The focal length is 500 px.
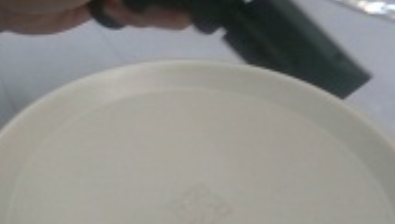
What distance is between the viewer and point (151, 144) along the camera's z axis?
90mm

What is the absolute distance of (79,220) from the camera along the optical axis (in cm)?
7.7

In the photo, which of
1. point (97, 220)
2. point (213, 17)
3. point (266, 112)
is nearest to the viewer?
point (97, 220)

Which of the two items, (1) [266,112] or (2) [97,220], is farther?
(1) [266,112]

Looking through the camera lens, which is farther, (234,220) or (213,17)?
(213,17)

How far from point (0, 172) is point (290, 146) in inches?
2.00

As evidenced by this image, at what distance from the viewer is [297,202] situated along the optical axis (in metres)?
0.08

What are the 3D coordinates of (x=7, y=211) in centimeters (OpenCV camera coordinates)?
(-3.0, 1.6, 7.6)

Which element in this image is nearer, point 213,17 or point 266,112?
point 266,112

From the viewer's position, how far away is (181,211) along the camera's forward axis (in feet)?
0.26

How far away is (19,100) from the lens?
35.9cm

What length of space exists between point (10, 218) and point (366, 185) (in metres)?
0.06

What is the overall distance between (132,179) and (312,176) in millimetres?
31

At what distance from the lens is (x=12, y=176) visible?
0.265 ft

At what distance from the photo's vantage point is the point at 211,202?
0.08 metres

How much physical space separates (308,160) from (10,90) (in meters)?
0.32

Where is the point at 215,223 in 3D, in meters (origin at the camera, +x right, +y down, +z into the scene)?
(0.003, 0.018, 0.079)

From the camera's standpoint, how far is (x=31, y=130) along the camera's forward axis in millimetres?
88

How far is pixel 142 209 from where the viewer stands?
3.15 inches

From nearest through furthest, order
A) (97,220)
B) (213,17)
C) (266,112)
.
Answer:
(97,220), (266,112), (213,17)

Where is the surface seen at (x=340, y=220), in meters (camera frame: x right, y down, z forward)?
(0.023, 0.018, 0.082)
